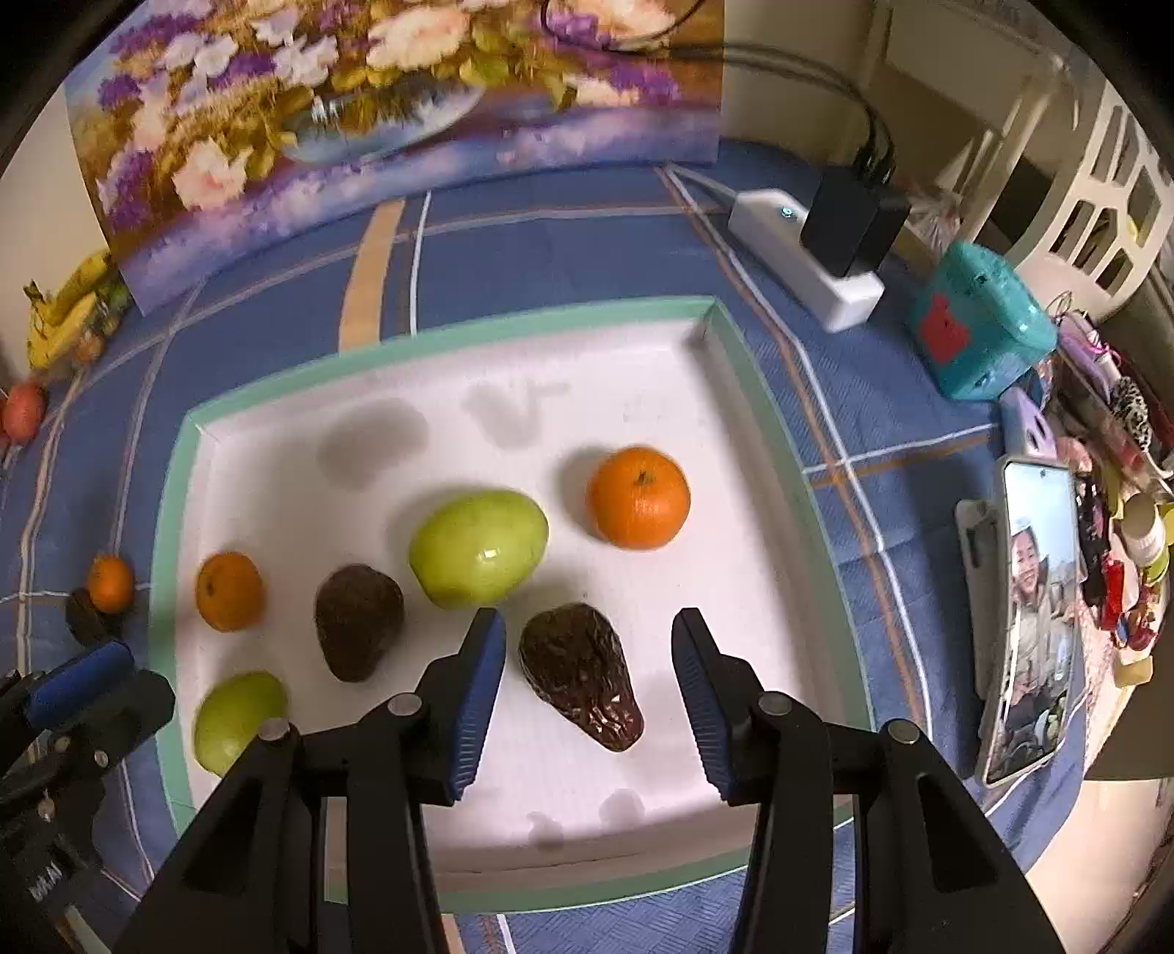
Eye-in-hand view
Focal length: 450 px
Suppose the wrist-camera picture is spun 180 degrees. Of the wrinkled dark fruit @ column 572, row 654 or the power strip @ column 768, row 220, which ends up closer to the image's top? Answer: the wrinkled dark fruit
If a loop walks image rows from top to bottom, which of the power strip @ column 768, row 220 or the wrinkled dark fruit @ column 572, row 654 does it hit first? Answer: the power strip
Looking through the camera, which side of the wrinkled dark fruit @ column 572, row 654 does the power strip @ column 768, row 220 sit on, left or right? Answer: right
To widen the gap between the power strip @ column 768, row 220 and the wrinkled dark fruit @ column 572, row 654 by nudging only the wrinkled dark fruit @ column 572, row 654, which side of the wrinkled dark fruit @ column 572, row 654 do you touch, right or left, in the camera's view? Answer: right
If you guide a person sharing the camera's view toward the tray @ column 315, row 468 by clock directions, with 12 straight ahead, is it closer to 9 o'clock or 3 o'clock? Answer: 9 o'clock
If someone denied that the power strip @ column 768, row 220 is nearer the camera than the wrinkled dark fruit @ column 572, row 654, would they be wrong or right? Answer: right
